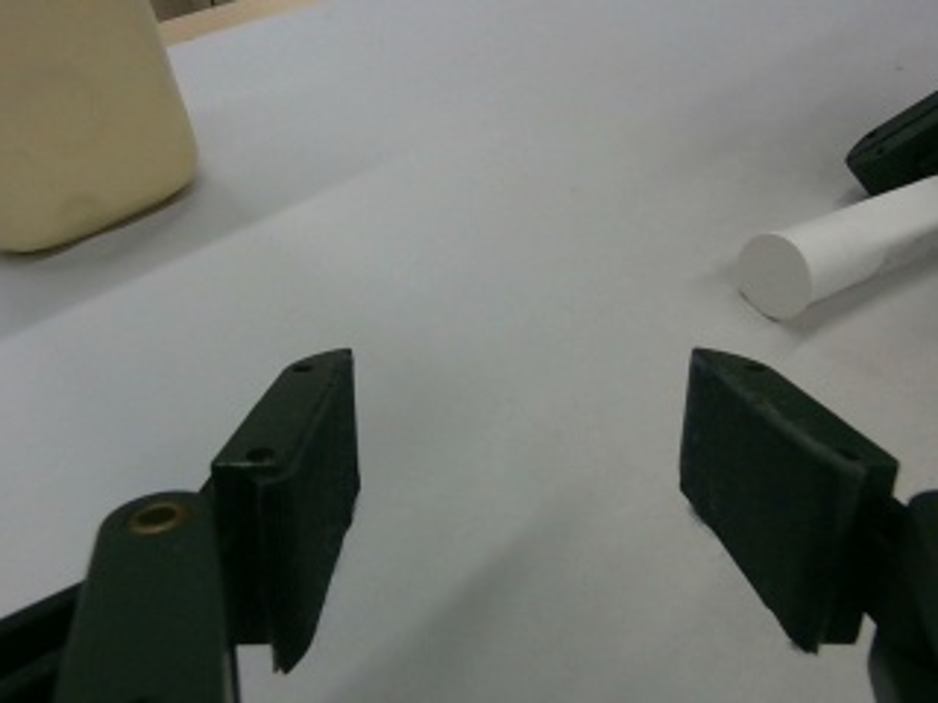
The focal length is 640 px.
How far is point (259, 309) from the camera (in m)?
0.203
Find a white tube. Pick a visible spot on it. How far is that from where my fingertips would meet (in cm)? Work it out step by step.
Where the fingertips would meet: pixel (522, 394), depth ≈ 11.4 cm
White tube: pixel (804, 262), depth ≈ 18.4 cm
Ahead = object depth − fingertip depth = 18.4 − 11.4 = 7.0 cm
Right of the fingertips ≈ 8.8 cm
Down from the fingertips ≈ -3.4 cm
Distance = √(ahead² + right² + down²) = √(7.0² + 8.8² + (-3.4)²) = 11.7 cm
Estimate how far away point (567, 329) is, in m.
0.197
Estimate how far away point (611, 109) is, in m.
0.295
